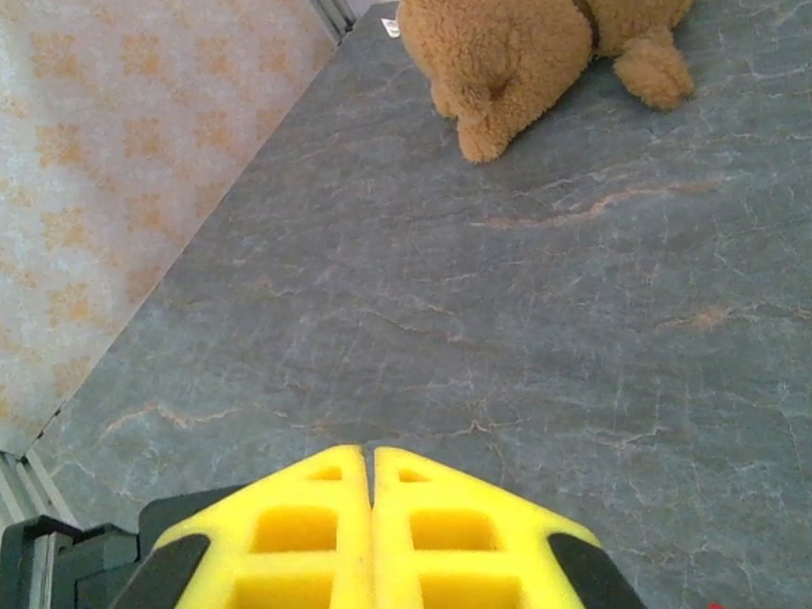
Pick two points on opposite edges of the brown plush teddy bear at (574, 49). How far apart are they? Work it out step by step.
Real size ≈ 20.4 cm
Edge pixels: (406, 49), (675, 49)
Apparent size = 675 - 406 = 269 px
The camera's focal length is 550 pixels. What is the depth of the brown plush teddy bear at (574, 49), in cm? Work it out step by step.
Depth = focal length × real size / apparent size = 550 × 20.4 / 269 = 41.7 cm
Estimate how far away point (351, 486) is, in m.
0.08
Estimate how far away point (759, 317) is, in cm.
30.2
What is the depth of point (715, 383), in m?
0.29
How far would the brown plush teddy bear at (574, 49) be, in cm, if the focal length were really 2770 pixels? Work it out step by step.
Depth = focal length × real size / apparent size = 2770 × 20.4 / 269 = 210.1 cm
